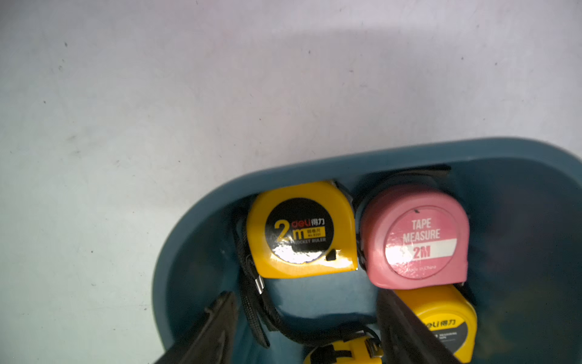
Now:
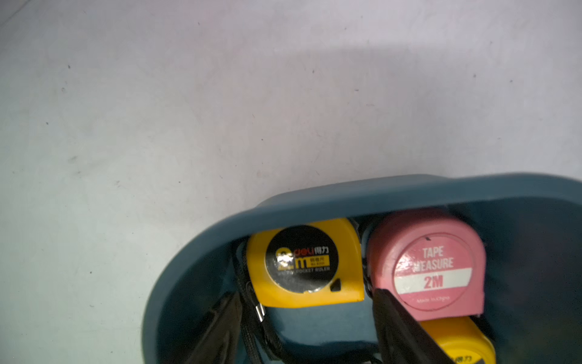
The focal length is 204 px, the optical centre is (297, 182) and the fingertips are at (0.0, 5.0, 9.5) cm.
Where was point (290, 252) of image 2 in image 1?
[288, 224]
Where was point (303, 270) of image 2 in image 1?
[300, 241]
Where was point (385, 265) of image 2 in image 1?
[377, 237]
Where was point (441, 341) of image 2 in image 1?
[428, 307]
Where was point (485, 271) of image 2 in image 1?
[469, 241]
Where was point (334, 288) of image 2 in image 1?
[329, 257]
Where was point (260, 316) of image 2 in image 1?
[260, 289]
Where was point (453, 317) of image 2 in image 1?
[438, 285]
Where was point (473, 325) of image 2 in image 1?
[457, 291]
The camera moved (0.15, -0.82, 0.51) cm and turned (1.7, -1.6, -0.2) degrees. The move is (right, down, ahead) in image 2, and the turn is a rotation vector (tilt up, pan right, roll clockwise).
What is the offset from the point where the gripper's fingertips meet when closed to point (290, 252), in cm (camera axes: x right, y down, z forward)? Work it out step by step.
Match in image 1: (288, 224)
Lens distortion: small
Without the rotation = (288, 224) rotated by (-1.7, 1.6, 0.2) degrees = (294, 230)
Shift in y = 230 - 252 = -22 px
Pixels from centre = 230 - 182 = 48 px
Depth = (focal length * move down - pixels from centre * move ahead) / shift = (204 * (-0.82) - 48 * 0.51) / (-22) = (-167.28 - 24.48) / (-22) = -191.76 / (-22) = 8.7 cm
Right of the camera ≈ -0.3 cm
Down from the camera ≈ 2.8 cm
From the fingertips = (right, down, depth) - fingertips = (-0.3, 2.8, 8.7) - (0.0, 5.0, 9.5) = (-0.3, -2.2, -0.8) cm
Would closing now pinch that exact spot? no
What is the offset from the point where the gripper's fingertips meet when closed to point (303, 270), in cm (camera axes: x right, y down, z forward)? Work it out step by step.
Match in image 1: (300, 241)
Lens distortion: small
Without the rotation = (300, 241) rotated by (-1.7, 1.6, 0.2) degrees = (306, 248)
Shift in y = 248 - 270 = -22 px
Pixels from centre = 248 - 182 = 66 px
Depth = (focal length * move down - pixels from centre * move ahead) / shift = (204 * (-0.82) - 66 * 0.51) / (-22) = (-167.28 - 33.66) / (-22) = -200.94 / (-22) = 9.1 cm
Right of the camera ≈ 0.2 cm
Down from the camera ≈ 3.7 cm
From the fingertips = (right, down, depth) - fingertips = (0.2, 3.7, 9.1) - (0.0, 5.0, 9.5) = (0.2, -1.3, -0.4) cm
Would closing now pinch that exact spot? maybe
